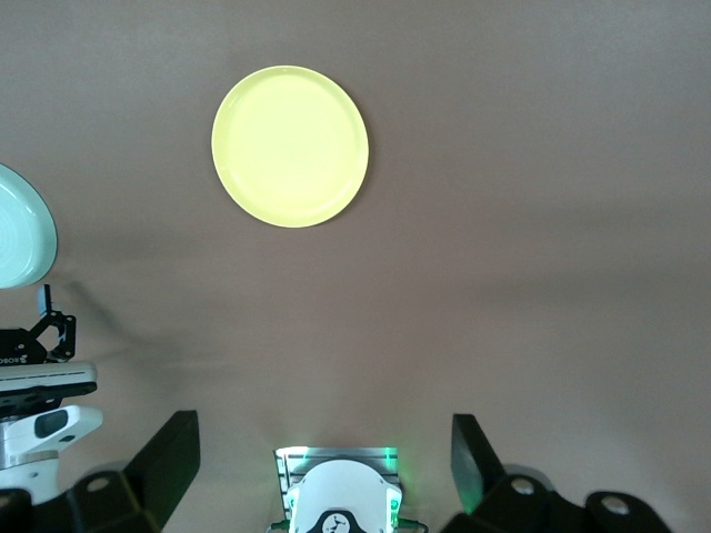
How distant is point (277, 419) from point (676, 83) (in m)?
0.679

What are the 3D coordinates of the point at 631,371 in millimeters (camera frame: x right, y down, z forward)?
(388, 147, 606)

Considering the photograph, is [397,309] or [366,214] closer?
[366,214]

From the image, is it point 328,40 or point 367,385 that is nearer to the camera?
point 328,40

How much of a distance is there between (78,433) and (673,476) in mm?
823

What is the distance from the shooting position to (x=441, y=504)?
712mm

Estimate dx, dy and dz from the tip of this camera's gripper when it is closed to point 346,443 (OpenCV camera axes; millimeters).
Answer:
(-9, 217, 512)

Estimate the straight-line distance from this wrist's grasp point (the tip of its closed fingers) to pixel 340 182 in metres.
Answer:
0.399

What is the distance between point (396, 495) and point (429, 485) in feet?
0.187

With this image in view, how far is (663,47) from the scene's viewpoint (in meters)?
0.464

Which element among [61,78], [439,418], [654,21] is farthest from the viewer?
[439,418]

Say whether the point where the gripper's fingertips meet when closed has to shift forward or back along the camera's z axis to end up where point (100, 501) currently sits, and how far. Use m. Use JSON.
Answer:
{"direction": "back", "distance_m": 0.064}

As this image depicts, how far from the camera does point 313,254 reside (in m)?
0.567

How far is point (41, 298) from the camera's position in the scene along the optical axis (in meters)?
0.562

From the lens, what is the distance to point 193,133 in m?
0.520

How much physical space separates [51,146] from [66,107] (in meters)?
0.055

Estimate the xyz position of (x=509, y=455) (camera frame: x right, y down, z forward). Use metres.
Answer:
(0.236, 0.294, 0.668)

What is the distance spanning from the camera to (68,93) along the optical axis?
511 millimetres

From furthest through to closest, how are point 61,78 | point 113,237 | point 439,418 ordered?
point 439,418, point 113,237, point 61,78

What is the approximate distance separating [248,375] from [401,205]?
33.8 centimetres

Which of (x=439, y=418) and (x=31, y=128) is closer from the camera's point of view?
(x=31, y=128)

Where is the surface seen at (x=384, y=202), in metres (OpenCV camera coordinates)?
(0.033, -0.082, 0.539)

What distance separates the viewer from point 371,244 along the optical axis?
1.832ft

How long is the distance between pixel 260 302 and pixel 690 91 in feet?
1.891

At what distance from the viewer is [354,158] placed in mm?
515

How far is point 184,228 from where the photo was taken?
56.3cm

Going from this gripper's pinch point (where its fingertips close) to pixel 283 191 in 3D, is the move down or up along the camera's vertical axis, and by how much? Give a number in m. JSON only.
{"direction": "up", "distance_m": 0.155}
